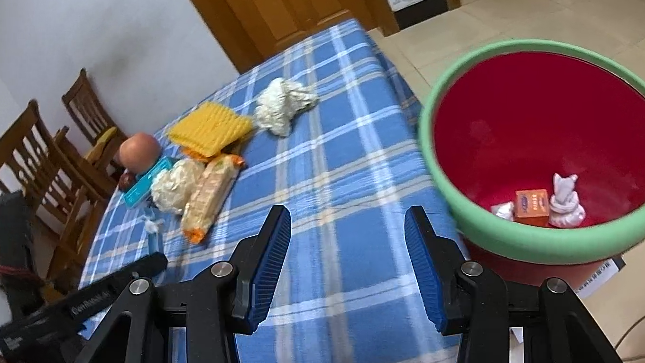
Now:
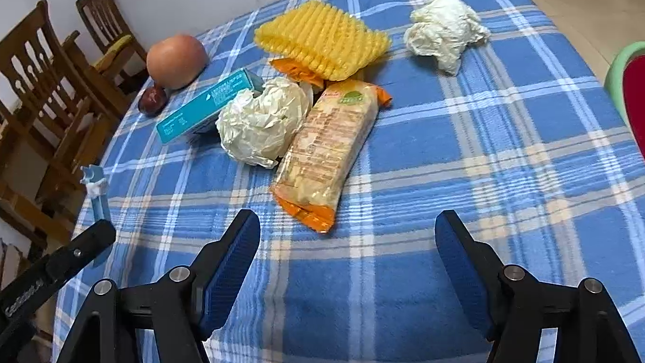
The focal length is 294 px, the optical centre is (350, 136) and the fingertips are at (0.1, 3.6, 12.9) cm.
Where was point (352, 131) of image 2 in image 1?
[215, 185]
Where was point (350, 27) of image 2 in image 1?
[225, 118]
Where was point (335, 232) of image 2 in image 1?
[208, 244]
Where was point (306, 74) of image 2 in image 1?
[197, 155]
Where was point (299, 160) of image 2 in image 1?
[191, 206]
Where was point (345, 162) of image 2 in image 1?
[211, 204]
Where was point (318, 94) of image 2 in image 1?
[206, 165]
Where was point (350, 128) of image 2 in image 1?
[214, 184]
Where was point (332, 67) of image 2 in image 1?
[204, 149]
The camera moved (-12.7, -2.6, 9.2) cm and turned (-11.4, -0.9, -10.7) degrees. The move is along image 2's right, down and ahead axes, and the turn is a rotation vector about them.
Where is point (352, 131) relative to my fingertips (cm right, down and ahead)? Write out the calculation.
Same point in image 1: (215, 185)
Lens distortion: too large to triangulate
Estimated depth ≈ 16.6 cm
Right of the camera = (x - centre x) × depth / focal length = (352 - 350) × 16.6 / 294 = 0.1 cm
Down from the camera = (y - centre y) × depth / focal length = (131 - 136) × 16.6 / 294 = -0.3 cm
From the fingertips = (right, down, depth) - fingertips = (0.1, -0.3, 16.6) - (0.1, 3.6, 12.9) = (0.0, -3.9, 3.7) cm
Would the fingertips close on that exact spot? no
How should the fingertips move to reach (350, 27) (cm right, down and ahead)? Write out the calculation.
Same point in image 1: (225, 118)
Lens distortion: too large to triangulate
Estimated depth ≈ 21.3 cm
Right of the camera ≈ 0.0 cm
Down from the camera ≈ -8.3 cm
From the fingertips = (right, down, depth) - fingertips = (0.0, -8.3, 21.3) - (0.1, 3.6, 12.9) = (-0.1, -11.9, 8.4) cm
Would the fingertips close on that exact spot? no
